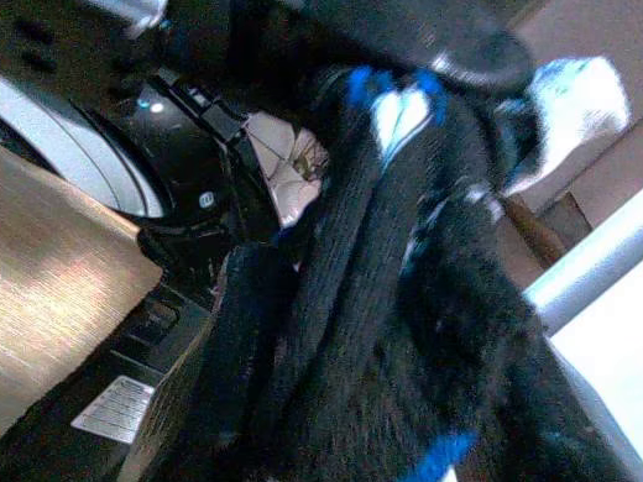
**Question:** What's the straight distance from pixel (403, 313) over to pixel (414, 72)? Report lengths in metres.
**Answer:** about 0.040 metres

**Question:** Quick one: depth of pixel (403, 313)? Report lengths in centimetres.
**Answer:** about 6.3 centimetres

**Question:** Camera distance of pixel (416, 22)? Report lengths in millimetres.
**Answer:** about 81 millimetres

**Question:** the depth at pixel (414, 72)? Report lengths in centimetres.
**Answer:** about 7.9 centimetres

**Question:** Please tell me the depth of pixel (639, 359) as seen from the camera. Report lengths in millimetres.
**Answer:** about 296 millimetres

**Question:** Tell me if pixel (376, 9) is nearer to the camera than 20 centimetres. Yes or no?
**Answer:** yes

